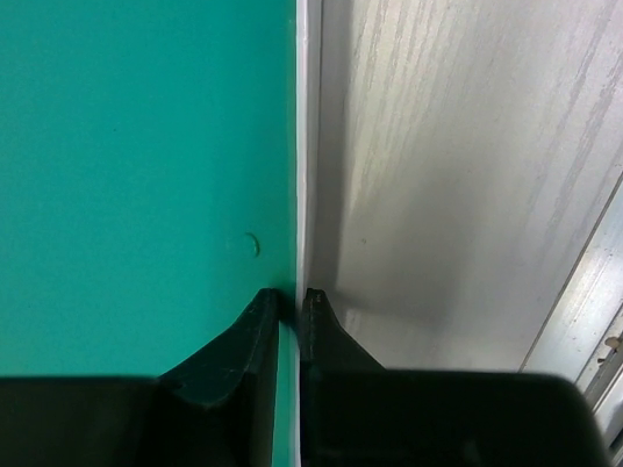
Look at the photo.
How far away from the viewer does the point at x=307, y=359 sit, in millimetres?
87 mm
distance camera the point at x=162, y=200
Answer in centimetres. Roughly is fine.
16 cm
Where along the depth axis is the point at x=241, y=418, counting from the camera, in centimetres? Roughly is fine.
7 cm
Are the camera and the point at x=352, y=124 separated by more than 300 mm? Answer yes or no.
no
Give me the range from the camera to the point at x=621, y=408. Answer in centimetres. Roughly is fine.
13 cm
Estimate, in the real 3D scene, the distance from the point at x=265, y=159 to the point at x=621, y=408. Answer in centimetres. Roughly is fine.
13 cm
